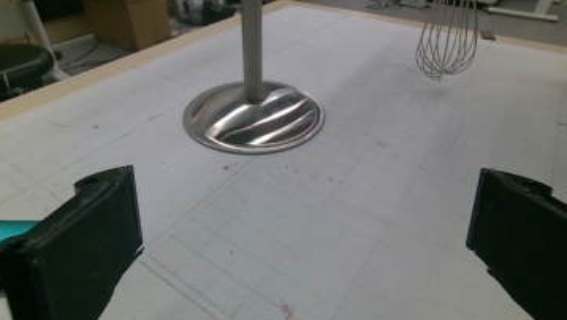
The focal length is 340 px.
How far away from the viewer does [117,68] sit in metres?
0.45

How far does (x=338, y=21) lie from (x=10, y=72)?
0.90 meters

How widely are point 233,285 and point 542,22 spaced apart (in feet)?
11.20

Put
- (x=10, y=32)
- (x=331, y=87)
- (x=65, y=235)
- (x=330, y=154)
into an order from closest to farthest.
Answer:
(x=65, y=235) < (x=330, y=154) < (x=331, y=87) < (x=10, y=32)

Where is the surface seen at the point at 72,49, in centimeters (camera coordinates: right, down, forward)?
(-130.4, -68.0, 204.1)

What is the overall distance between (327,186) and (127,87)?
0.922ft

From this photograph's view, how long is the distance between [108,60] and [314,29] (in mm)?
1739

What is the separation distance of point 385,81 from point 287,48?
165 millimetres

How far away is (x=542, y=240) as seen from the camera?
66mm

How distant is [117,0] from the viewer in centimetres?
187.1

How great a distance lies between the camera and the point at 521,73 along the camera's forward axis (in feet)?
1.54

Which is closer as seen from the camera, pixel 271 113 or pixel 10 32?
pixel 271 113

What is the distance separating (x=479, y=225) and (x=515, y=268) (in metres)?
0.01

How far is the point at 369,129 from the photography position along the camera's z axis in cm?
34.7

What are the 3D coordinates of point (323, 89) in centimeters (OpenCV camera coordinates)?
(4.8, -8.5, 41.6)

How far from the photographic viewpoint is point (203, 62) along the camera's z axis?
0.47m

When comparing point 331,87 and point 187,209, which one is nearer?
point 187,209

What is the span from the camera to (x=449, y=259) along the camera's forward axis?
225mm

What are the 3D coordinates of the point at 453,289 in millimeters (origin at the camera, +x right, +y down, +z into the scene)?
(101, 77, 208)

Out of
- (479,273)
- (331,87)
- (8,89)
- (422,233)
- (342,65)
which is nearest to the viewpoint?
(479,273)

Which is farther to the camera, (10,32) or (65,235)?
(10,32)

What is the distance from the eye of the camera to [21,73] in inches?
36.84

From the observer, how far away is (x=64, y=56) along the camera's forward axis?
196.4cm
